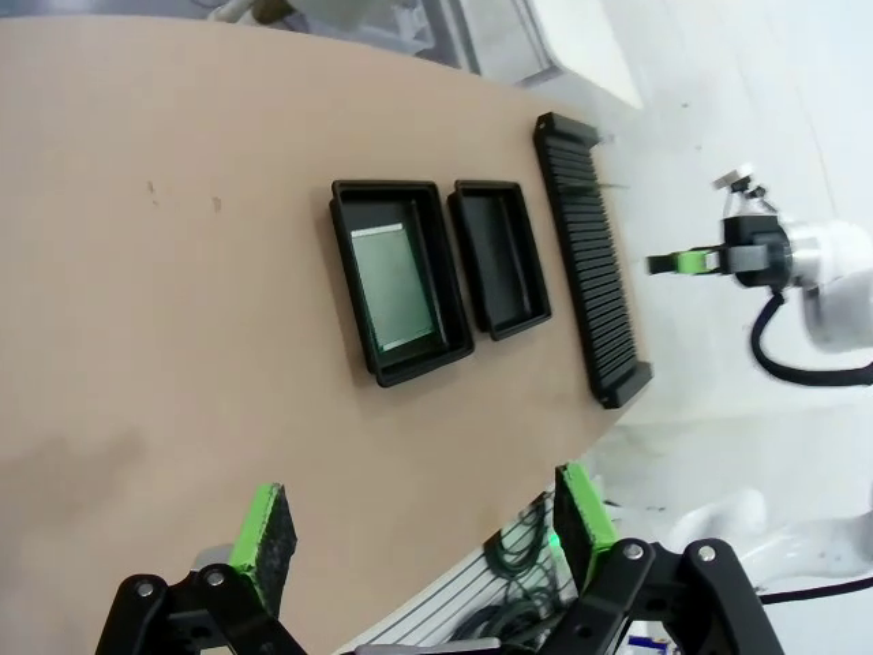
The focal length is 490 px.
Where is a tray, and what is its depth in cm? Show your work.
Location: (413, 330)
Endpoints: (379, 182), (424, 373)
Apparent size = sqrt((424 - 379)**2 + (373 - 182)**2) = 196 px
Actual size ~ 18.5 cm
Distance = focal length * actual size / apparent size = 490 * 18.5 / 196 = 46.2 cm
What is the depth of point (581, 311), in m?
0.73
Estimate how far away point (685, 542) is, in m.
0.76
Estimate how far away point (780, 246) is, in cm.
46.2
